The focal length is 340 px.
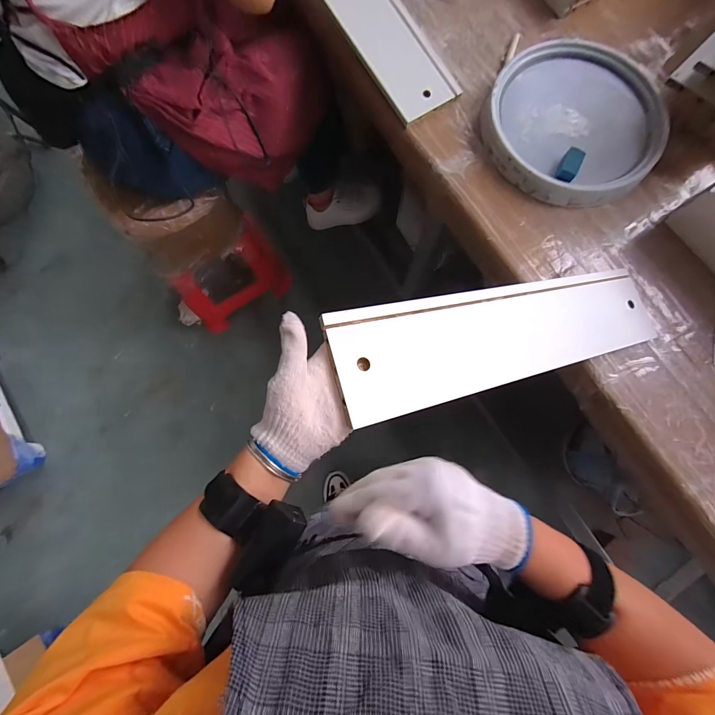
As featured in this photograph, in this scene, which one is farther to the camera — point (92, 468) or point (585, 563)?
point (92, 468)

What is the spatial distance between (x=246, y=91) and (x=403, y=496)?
785mm

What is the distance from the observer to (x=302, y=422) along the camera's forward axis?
1.033ft

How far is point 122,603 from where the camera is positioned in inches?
9.90

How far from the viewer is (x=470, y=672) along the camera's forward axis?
0.190m

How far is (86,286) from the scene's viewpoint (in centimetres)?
128.5

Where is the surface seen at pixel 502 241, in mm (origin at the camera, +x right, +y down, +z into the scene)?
(242, -193, 572)

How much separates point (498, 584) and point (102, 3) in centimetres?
86.6

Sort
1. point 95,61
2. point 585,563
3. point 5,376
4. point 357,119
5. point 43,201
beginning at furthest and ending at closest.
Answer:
point 43,201
point 5,376
point 357,119
point 95,61
point 585,563

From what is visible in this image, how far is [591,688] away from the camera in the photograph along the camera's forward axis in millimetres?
200

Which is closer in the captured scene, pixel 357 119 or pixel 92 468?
pixel 357 119

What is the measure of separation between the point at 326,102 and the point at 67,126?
577mm

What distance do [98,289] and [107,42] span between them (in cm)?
101.8

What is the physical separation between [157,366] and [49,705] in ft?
4.531

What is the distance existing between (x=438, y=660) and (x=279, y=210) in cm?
140.9

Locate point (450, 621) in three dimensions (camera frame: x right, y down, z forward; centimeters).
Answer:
(6.0, 17.1, 22.2)

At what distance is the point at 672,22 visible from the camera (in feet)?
2.490

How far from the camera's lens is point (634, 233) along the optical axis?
0.598 metres

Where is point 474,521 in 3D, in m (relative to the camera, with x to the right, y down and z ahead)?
(0.085, 0.120, 0.250)

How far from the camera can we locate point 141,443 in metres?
1.427

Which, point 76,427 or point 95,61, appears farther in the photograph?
point 76,427

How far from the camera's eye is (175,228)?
31.23 inches

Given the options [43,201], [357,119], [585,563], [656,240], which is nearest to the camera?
[585,563]
